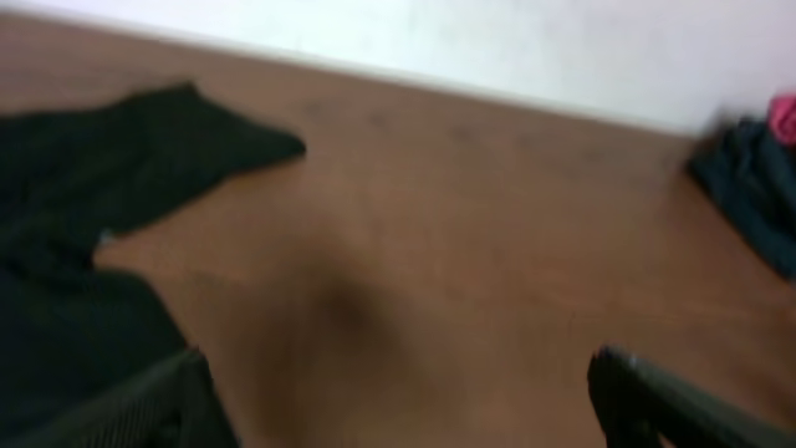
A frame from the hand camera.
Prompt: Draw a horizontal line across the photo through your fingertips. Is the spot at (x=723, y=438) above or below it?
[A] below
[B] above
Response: A

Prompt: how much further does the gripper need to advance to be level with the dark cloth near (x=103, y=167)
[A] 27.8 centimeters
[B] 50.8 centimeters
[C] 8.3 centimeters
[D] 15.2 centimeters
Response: A

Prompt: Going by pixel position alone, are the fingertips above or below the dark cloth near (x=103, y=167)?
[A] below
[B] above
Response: A

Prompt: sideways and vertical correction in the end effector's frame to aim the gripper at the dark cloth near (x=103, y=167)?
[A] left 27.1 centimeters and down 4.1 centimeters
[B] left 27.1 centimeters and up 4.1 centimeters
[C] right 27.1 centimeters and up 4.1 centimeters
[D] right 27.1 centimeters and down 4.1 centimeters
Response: A

